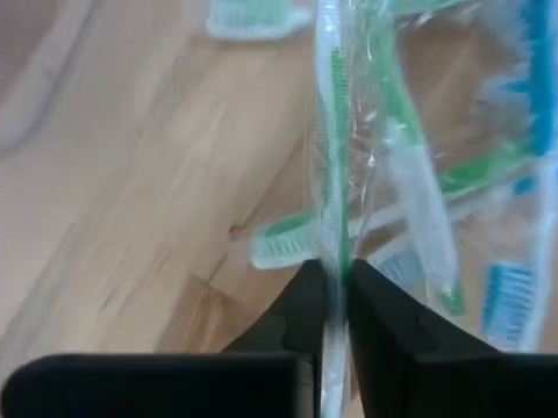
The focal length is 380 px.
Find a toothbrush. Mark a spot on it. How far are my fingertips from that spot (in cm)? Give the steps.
Where the fingertips would meet: pixel (339, 278), depth ≈ 11.0 cm
Toothbrush: pixel (249, 21), depth ≈ 14.0 cm
Ahead = object depth - fingertip depth = 14.0 - 11.0 = 3.0 cm
Right of the fingertips ≈ -3.1 cm
Down from the fingertips ≈ -9.0 cm
Distance = √(ahead² + right² + down²) = √(3.0² + (-3.1)² + (-9.0)²) = 10.0 cm
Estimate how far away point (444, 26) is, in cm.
14.4
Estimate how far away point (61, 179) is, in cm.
14.0
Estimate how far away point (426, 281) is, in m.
0.147
